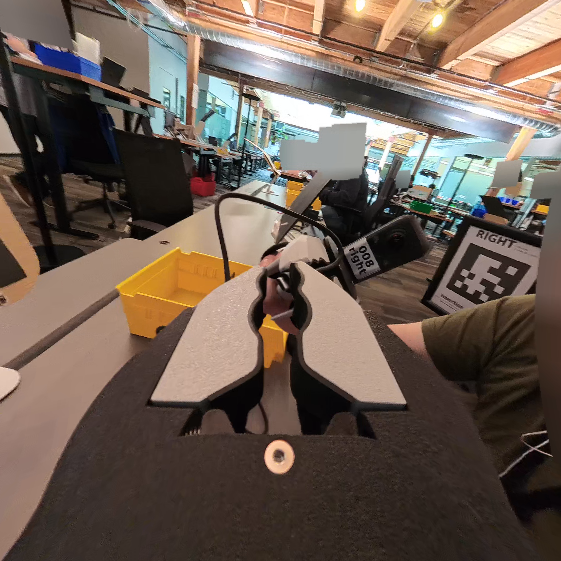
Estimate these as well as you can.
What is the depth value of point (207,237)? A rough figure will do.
105 centimeters.

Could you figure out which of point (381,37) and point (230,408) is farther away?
Point (381,37).

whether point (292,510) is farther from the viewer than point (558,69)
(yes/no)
No.

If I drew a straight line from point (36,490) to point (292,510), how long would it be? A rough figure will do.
36 centimeters.

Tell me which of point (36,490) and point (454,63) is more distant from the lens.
Point (454,63).

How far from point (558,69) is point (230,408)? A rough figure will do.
622 centimeters.

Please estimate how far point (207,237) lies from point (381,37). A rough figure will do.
552 centimeters.

